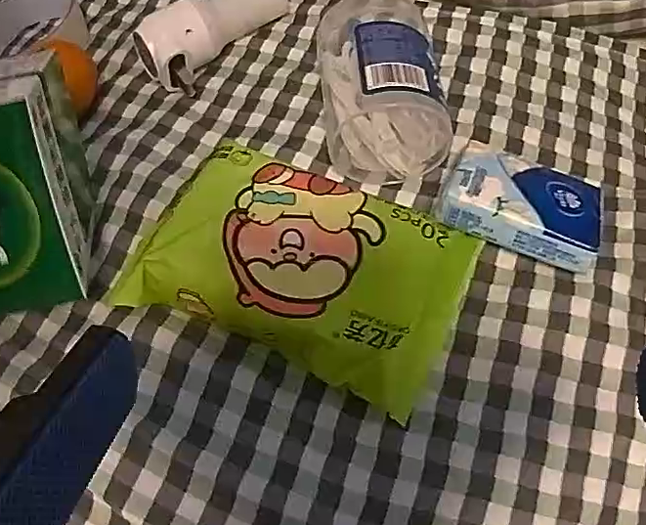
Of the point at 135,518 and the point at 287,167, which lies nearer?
the point at 135,518

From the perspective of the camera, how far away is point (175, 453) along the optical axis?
229 millimetres

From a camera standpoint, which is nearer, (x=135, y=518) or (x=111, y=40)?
(x=135, y=518)

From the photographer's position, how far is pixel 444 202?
0.844ft

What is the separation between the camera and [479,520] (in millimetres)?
210

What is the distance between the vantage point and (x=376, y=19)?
0.283 m

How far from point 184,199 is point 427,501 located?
15.8 centimetres

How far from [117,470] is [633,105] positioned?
13.08 inches

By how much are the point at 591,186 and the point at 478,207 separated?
70 millimetres

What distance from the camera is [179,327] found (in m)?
0.256

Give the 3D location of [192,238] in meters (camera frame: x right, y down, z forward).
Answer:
(-0.053, -0.009, 0.241)

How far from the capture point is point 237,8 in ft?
1.119

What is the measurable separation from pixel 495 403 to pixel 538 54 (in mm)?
213

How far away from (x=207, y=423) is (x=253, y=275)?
0.064m

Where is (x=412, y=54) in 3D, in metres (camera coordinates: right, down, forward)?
(0.042, -0.099, 0.274)

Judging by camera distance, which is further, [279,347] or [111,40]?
[111,40]

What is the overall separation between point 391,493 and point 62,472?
6.24 inches

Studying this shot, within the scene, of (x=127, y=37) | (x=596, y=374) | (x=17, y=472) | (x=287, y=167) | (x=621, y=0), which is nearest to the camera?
(x=17, y=472)

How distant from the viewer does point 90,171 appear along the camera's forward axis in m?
0.304

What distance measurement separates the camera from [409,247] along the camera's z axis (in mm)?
245

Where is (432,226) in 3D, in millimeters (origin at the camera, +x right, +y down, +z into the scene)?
(47, -15, 256)

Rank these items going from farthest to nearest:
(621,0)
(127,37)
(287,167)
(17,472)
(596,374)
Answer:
(127,37)
(621,0)
(287,167)
(596,374)
(17,472)

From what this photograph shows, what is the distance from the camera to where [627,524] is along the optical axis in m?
0.203
